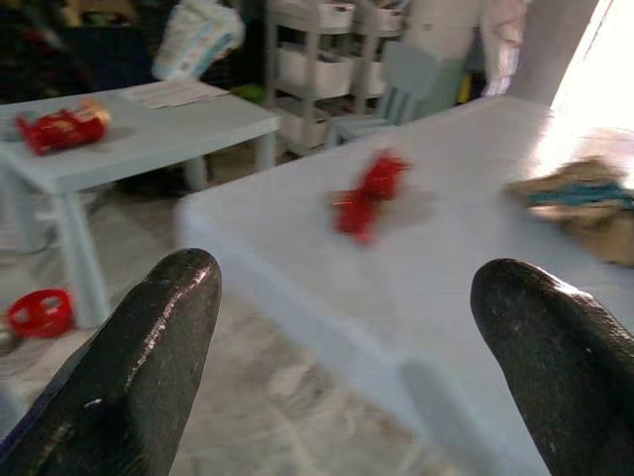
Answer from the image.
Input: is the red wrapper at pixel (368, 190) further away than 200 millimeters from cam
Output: Yes.
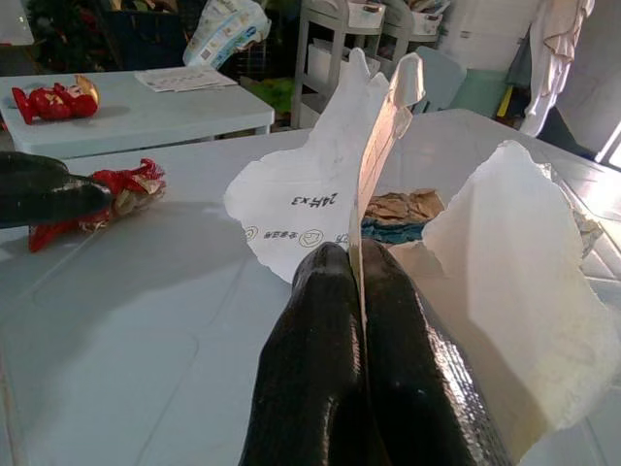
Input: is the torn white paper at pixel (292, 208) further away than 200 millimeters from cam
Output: No.
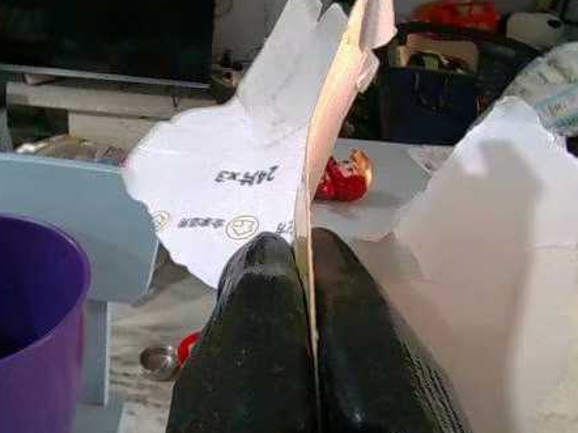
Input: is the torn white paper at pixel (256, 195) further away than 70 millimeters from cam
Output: Yes.
